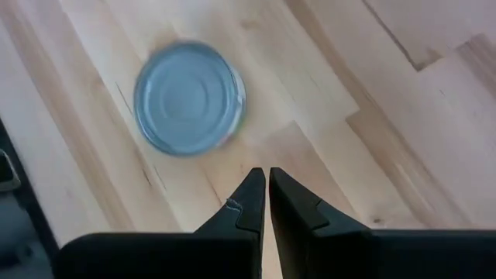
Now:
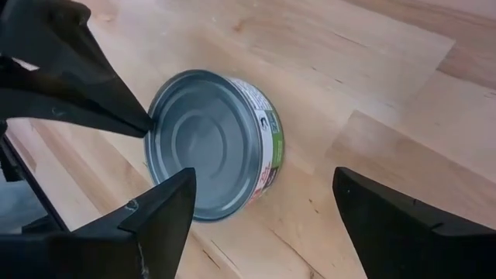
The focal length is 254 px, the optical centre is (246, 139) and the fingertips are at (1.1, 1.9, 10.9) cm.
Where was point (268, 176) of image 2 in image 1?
[225, 141]
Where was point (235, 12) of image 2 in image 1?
[249, 12]
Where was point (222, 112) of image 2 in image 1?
[214, 82]
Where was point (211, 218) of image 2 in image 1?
[165, 150]
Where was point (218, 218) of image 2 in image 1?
[171, 153]
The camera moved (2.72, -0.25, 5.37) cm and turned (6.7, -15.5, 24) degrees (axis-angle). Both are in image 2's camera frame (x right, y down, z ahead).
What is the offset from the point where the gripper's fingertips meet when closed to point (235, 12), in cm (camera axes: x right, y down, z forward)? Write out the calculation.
Match in image 1: (249, 12)
Lens distortion: small
Corrected for the turn = (249, 12) rotated by (-6.7, 15.5, -24) degrees = (271, 41)
Disparity in x = 271 - 235 = 36 px
Pixels from centre = 271 - 246 = 25 px
Depth = (focal length * move right - pixels from centre * move ahead) / disparity = (254 * 2.72 - 25 * 5.37) / 36 = (690.88 - 134.25) / 36 = 556.63 / 36 = 15.5 cm
Right of the camera = (x - centre x) * depth / focal length = (235 - 246) * 15.5 / 254 = -0.7 cm
Down from the camera = (y - centre y) * depth / focal length = (12 - 139) * 15.5 / 254 = -7.8 cm
Offset = (right, down, depth) - fingertips = (-0.7, -7.8, 15.5) - (1.1, 1.9, 10.9) = (-1.8, -9.7, 4.6) cm
Is that point where the fingertips would close? no
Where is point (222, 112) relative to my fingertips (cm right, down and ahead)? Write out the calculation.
Match in image 1: (214, 82)
Lens distortion: small
Corrected for the turn = (214, 82) rotated by (-6.7, 15.5, -24) degrees = (267, 116)
Disparity in x = 267 - 222 = 45 px
Pixels from centre = 267 - 246 = 21 px
Depth = (focal length * move right - pixels from centre * move ahead) / disparity = (254 * 2.72 - 21 * 5.37) / 45 = (690.88 - 112.77) / 45 = 578.11 / 45 = 12.8 cm
Right of the camera = (x - centre x) * depth / focal length = (222 - 246) * 12.8 / 254 = -1.2 cm
Down from the camera = (y - centre y) * depth / focal length = (112 - 139) * 12.8 / 254 = -1.4 cm
Offset = (right, down, depth) - fingertips = (-1.2, -1.4, 12.8) - (1.1, 1.9, 10.9) = (-2.3, -3.3, 1.9) cm
Is that point where the fingertips would close? no
